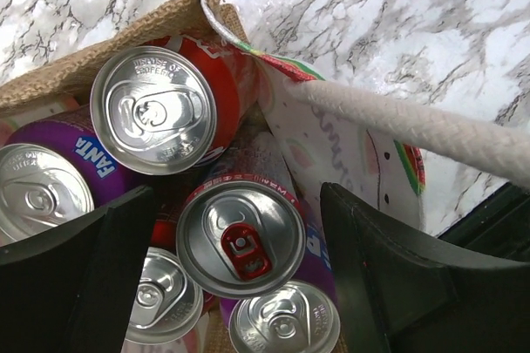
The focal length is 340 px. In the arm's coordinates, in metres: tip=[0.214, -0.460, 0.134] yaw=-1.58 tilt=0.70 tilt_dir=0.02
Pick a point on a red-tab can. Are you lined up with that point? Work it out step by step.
Red-tab can: pixel (240, 244)
Going straight down, the gripper lands at: (237, 190)
Error right in the picture ≈ 0.002 m
Error up in the picture ≈ -0.017 m
Picture right, in the arm's axes = (cos(yaw), sin(yaw)) = (cos(-1.58), sin(-1.58)) = (-0.009, -1.000)
Picture up, in the arm's axes = (-sin(yaw), cos(yaw)) = (1.000, -0.009)
Move = error right * picture right + error up * picture up = 0.002 * (-0.009, -1.000) + (-0.017) * (1.000, -0.009) = (-0.017, -0.002) m
Target = tip + move = (0.214, -0.460) + (-0.017, -0.002) = (0.197, -0.462) m
Distance to move = sqrt((-0.017)^2 + (-0.002)^2) = 0.017 m
Lined up (within 0.02 m)? 0.017 < 0.02, so yes
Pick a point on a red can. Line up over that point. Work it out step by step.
Red can: pixel (228, 70)
Going straight down, the gripper lands at: (237, 190)
Error right in the picture ≈ -0.003 m
Error up in the picture ≈ 0.051 m
Picture right, in the arm's axes = (cos(yaw), sin(yaw)) = (cos(-1.58), sin(-1.58)) = (-0.009, -1.000)
Picture up, in the arm's axes = (-sin(yaw), cos(yaw)) = (1.000, -0.009)
Move = error right * picture right + error up * picture up = -0.003 * (-0.009, -1.000) + 0.051 * (1.000, -0.009) = (0.051, 0.003) m
Target = tip + move = (0.214, -0.460) + (0.051, 0.003) = (0.265, -0.457) m
Distance to move = sqrt(0.051^2 + 0.003^2) = 0.051 m
Lined up before the move (within 0.02 m)? 0.051 >= 0.02, so no
